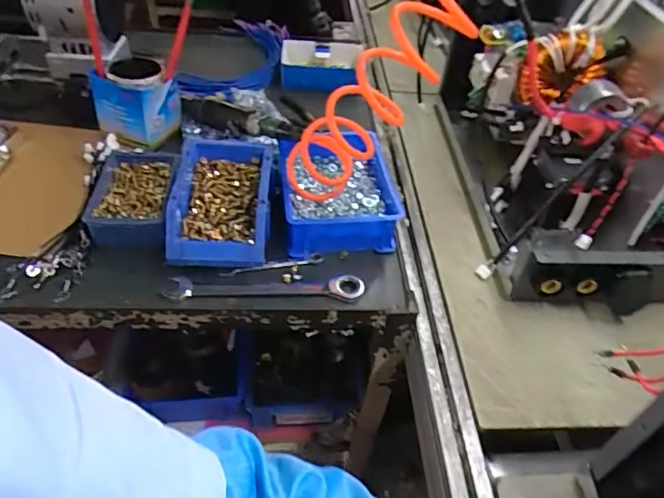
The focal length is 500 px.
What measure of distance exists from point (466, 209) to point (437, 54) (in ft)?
1.99

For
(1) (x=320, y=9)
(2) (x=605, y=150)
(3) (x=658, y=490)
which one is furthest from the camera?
(1) (x=320, y=9)

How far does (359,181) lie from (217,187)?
199 mm

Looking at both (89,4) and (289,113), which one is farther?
(289,113)

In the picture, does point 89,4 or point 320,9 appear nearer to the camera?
point 89,4

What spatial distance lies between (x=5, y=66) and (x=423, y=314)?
833 millimetres

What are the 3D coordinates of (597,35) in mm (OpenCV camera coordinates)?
(326, -262, 608)

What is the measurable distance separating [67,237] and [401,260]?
42.2 centimetres

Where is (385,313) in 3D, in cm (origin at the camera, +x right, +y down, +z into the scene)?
(6.2, 7.5, 58.2)

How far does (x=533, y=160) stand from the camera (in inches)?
26.62

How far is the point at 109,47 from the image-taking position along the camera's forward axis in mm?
846

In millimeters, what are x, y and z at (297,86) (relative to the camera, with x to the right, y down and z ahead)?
(-66, -314, 969)

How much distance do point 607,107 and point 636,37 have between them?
11.8 cm

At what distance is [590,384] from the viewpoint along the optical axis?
0.57m

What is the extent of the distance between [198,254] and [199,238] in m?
0.02

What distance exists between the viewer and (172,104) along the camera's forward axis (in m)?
0.82

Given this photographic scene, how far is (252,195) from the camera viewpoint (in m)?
0.66

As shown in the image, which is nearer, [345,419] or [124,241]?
[124,241]

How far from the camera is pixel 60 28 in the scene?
77.7 cm

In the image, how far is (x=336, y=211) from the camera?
26.13 inches

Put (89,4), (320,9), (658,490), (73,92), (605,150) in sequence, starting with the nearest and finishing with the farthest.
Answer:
(658,490) < (605,150) < (89,4) < (73,92) < (320,9)

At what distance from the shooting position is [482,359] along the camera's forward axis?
0.56 metres

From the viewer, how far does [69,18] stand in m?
0.76
